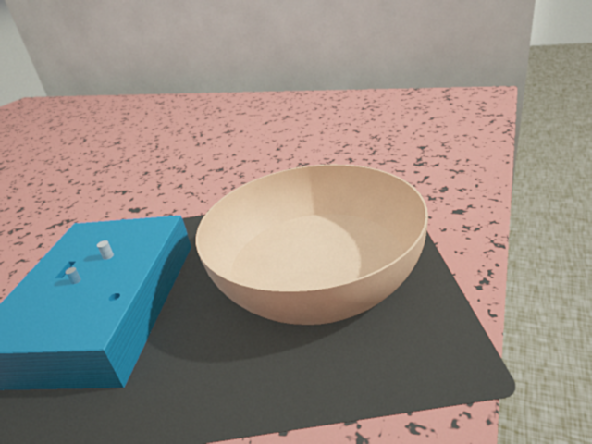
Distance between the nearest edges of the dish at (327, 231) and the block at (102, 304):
29 mm
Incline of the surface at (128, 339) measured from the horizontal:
90°
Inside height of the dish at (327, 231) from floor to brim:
35 mm
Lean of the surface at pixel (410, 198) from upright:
7°
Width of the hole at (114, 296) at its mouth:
7 mm
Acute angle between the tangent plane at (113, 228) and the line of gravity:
90°
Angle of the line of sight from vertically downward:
58°
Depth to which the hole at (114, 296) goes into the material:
4 mm
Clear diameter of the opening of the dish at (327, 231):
140 mm
